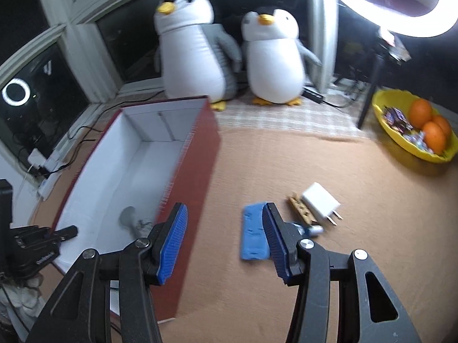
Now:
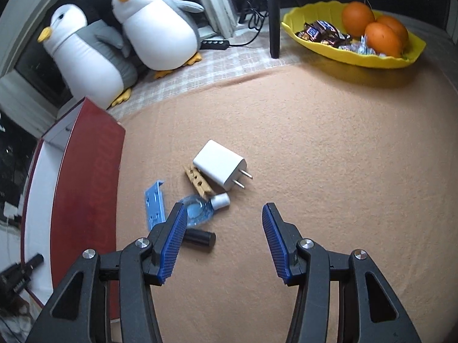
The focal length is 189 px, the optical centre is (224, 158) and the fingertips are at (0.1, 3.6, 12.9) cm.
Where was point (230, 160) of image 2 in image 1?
[330, 202]
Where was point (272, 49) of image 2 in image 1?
[359, 120]
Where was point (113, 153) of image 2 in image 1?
[211, 159]
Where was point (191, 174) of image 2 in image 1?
[297, 204]
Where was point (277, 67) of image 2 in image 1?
[360, 137]
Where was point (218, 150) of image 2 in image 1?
[322, 192]
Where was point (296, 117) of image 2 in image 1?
[369, 183]
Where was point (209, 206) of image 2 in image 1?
[306, 233]
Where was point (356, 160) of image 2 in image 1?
[398, 223]
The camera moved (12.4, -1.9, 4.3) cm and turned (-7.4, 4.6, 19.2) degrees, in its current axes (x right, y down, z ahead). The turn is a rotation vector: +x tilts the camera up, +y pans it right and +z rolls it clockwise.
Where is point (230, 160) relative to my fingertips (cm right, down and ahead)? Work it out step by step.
Same point in image 1: (330, 202)
Lens distortion: too large to triangulate
Depth ≈ 18.7 cm
Right of the camera = (x - centre x) * depth / focal length = (230 - 224) * 18.7 / 189 = 0.6 cm
Down from the camera = (y - centre y) * depth / focal length = (160 - 158) * 18.7 / 189 = 0.2 cm
Offset = (right, down, depth) - fingertips = (0.6, 0.2, 18.7) - (0.1, 3.6, 12.9) = (0.5, -3.4, 5.8) cm
If I closed now, would that point be between the fingertips? no
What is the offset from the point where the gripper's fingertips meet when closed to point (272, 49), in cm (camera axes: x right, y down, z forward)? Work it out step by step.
Same point in image 1: (359, 120)
Lens distortion: too large to triangulate
Depth ≈ 26.2 cm
Right of the camera ≈ 7.8 cm
Down from the camera ≈ -17.8 cm
Offset = (right, down, depth) - fingertips = (7.8, -17.8, 26.2) - (0.1, 3.6, 12.9) = (7.7, -21.4, 13.3) cm
If I closed now, would that point be between the fingertips? no
